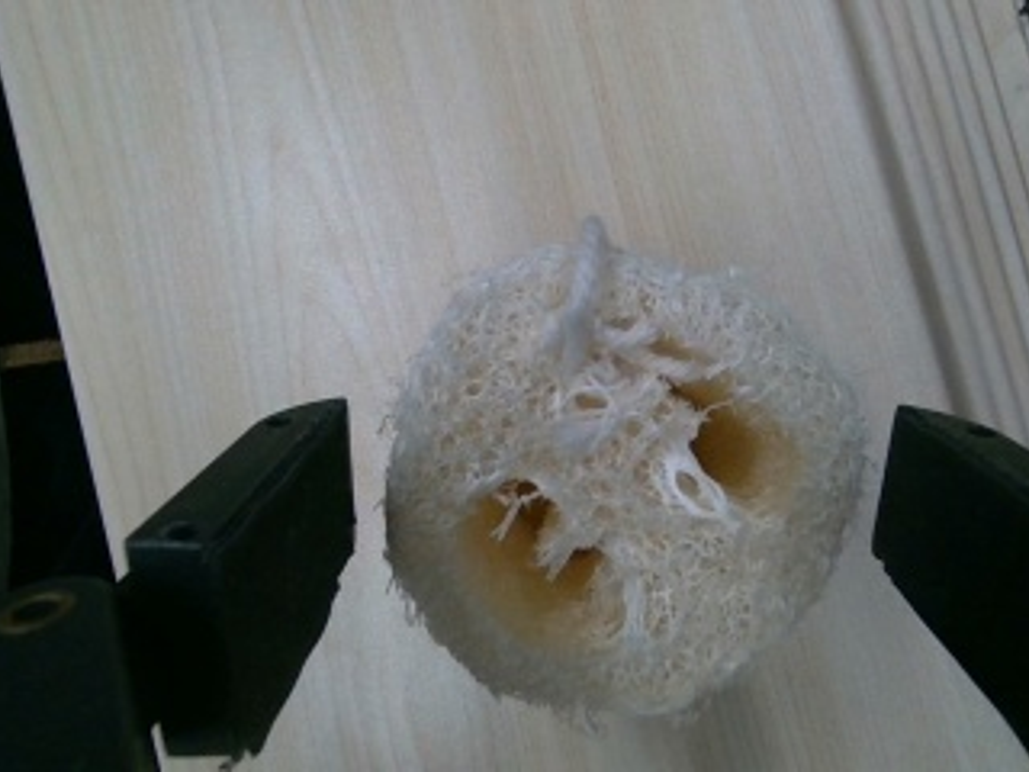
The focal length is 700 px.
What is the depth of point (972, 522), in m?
0.079
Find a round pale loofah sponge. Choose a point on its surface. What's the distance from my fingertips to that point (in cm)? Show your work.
Where the fingertips would meet: at (600, 439), depth ≈ 11.2 cm
Round pale loofah sponge: at (628, 451), depth ≈ 8.8 cm
Ahead = object depth − fingertip depth = 8.8 − 11.2 = -2.4 cm
Right of the fingertips ≈ 0.2 cm
Down from the fingertips ≈ 0.0 cm
Straight-line distance = √(ahead² + right² + down²) = √((-2.4)² + 0.2² + 0.0²) = 2.4 cm
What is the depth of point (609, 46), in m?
0.167
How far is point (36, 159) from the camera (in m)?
0.184
